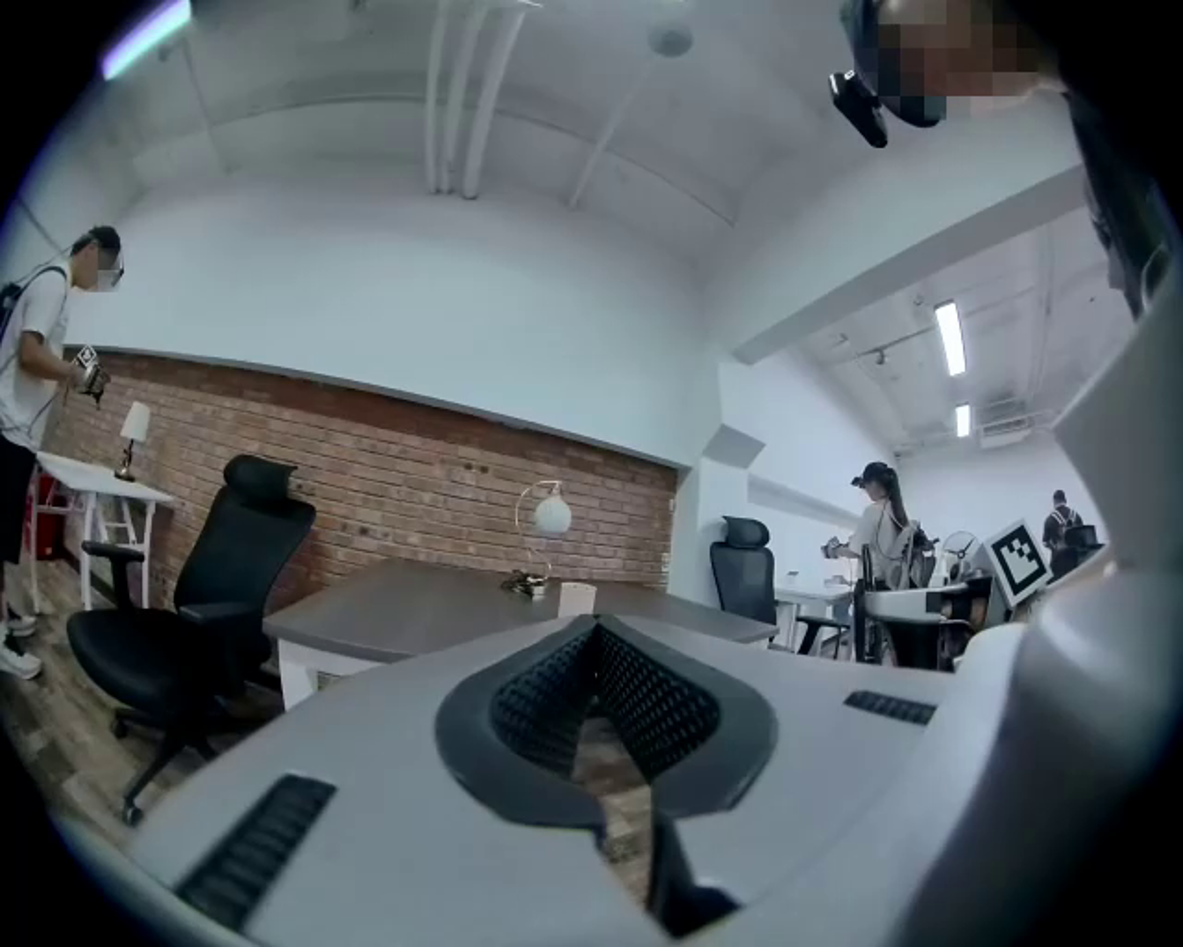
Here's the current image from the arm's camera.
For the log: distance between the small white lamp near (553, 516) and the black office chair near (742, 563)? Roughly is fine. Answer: 103 centimeters
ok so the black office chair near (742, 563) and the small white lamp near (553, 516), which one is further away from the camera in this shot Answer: the black office chair
